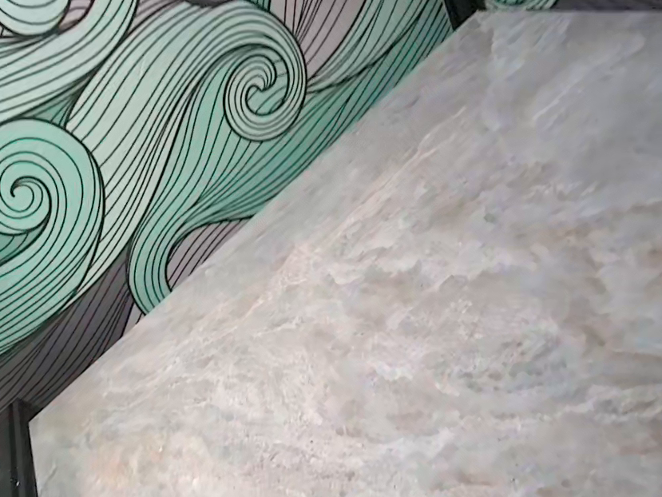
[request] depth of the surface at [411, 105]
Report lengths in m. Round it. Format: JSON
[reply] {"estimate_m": 0.67}
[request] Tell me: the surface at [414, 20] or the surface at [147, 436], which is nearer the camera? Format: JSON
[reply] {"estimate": "surface at [147, 436]"}
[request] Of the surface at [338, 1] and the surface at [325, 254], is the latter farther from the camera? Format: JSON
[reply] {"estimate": false}
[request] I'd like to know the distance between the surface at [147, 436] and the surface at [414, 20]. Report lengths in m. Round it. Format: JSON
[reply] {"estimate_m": 0.57}
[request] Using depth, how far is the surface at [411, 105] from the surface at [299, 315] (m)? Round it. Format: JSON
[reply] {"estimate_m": 0.28}
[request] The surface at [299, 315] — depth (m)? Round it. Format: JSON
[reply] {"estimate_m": 0.51}
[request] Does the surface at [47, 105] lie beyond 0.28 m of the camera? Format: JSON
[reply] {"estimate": true}
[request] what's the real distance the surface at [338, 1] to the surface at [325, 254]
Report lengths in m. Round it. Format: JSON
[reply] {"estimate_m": 0.31}
